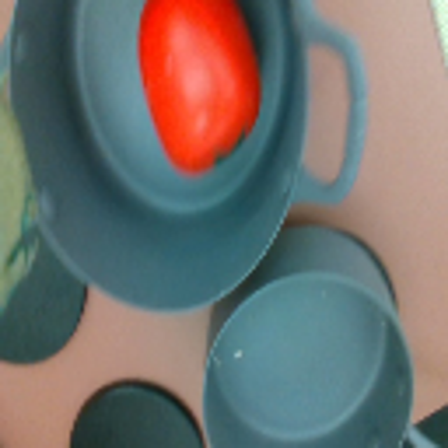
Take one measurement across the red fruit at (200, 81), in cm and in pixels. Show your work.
Actual span: about 5.5 cm
Edge pixels: (149, 92), (255, 70)
Span in pixels = sqrt((255 - 149)^2 + (92 - 70)^2) = 108 px
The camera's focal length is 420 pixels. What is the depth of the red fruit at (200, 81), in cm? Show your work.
Depth = focal length * actual span / span in pixels = 420 * 5.5 / 108 = 21.4 cm
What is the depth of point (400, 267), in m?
0.280
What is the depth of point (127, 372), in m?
0.306
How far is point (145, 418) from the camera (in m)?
0.314
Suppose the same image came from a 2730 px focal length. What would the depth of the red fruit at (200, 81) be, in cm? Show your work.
Depth = focal length * actual span / span in pixels = 2730 * 5.5 / 108 = 139.0 cm
